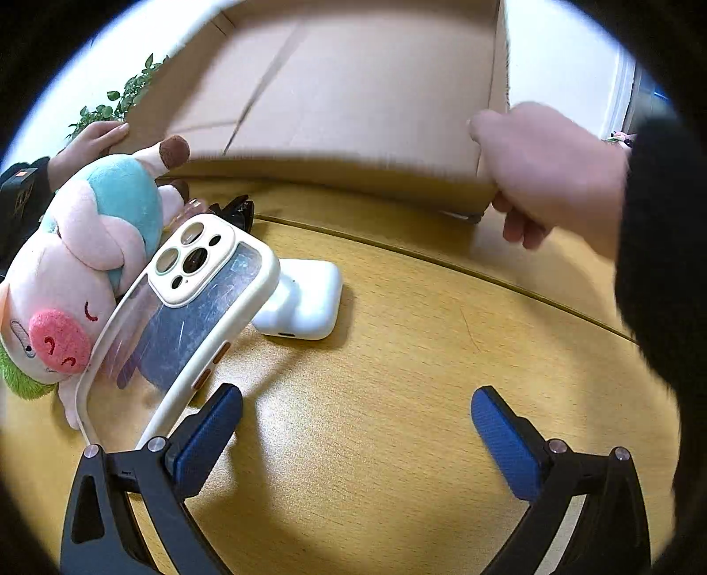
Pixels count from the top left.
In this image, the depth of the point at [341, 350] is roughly 12.7cm.
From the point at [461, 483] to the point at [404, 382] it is 5.3cm.
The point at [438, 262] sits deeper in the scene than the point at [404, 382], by 4.5cm.
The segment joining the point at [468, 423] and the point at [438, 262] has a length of 9.8cm.
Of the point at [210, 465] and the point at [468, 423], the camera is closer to the point at [210, 465].
